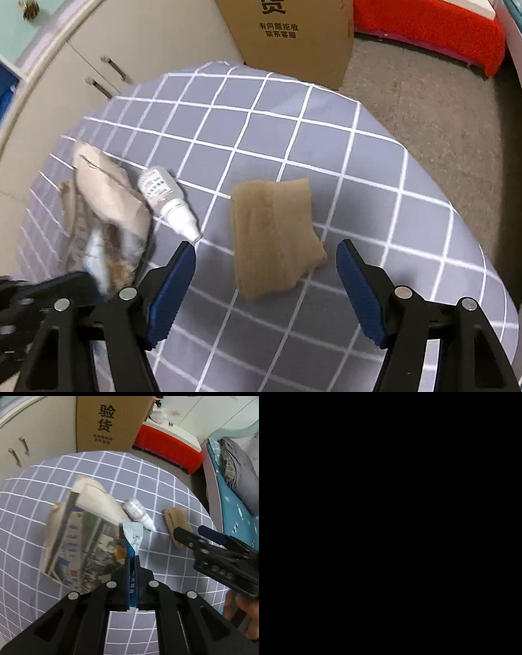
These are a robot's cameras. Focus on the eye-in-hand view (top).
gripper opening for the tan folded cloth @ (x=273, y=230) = 0.05 m.
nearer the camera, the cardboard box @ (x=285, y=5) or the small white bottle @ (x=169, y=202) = The small white bottle.
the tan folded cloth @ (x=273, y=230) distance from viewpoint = 0.13 m.
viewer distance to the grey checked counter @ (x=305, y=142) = 0.16 m.
